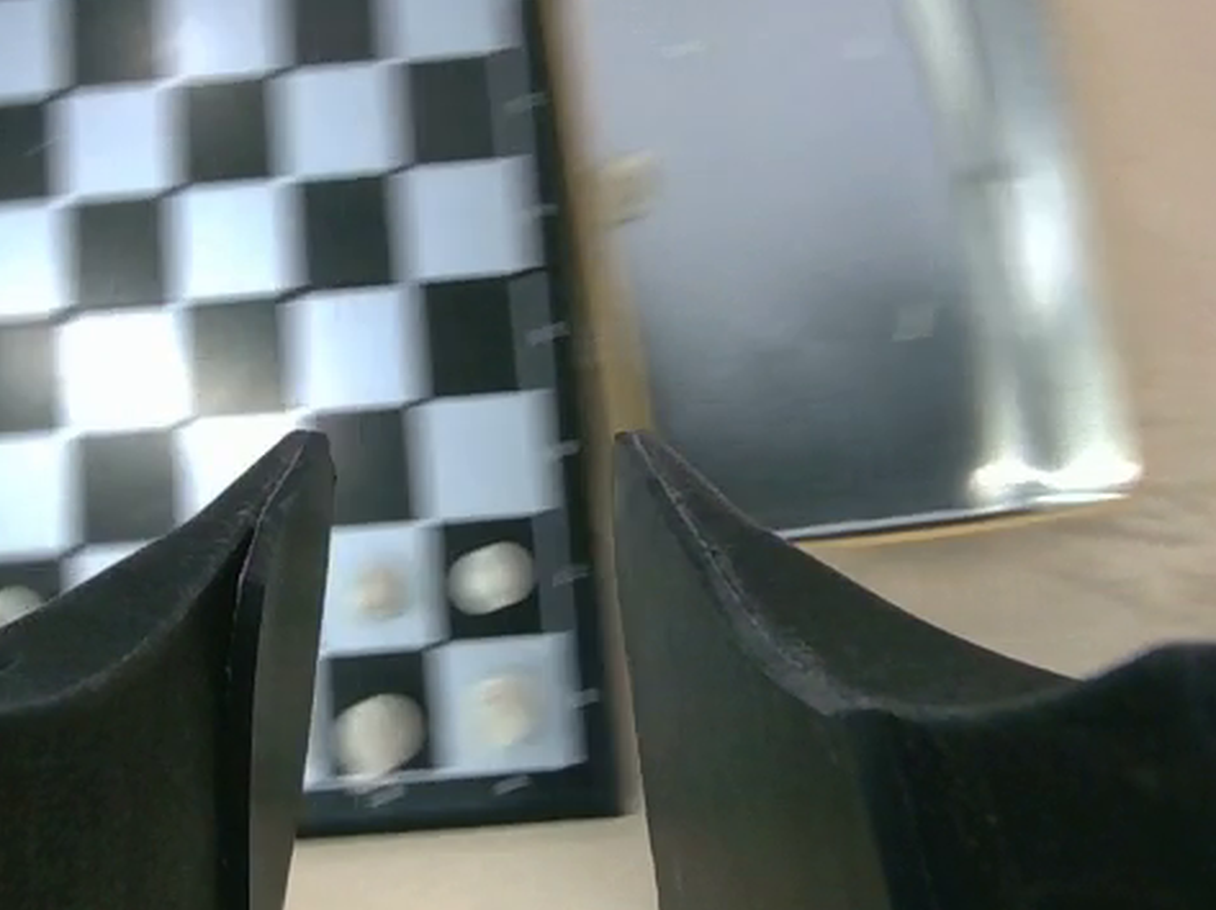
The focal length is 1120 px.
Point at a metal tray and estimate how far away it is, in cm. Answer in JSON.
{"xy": [811, 32], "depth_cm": 32.4}
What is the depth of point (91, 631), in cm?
8.1
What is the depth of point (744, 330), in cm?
31.1
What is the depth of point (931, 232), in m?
0.314
